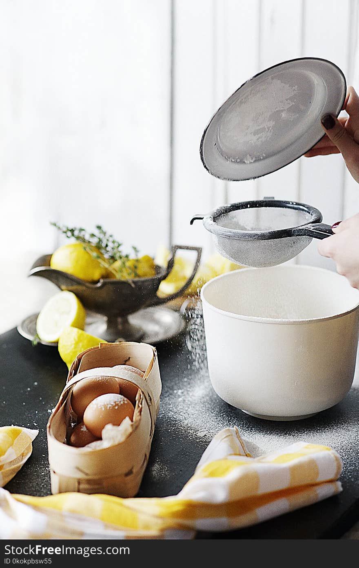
[INFO] the thyme sprig grip opening: 0.04m
[INFO] the lemon seen at [78, 262] → the silver pedestal dish seen at [117, 294] length: 0.08m
[INFO] the lemon seen at [78, 262] span: 0.08m
[INFO] measured distance the enamel plate seen at [273, 119] to the thyme sprig seen at [103, 249]: 0.38m
[INFO] longest side of the enamel plate: 0.19m
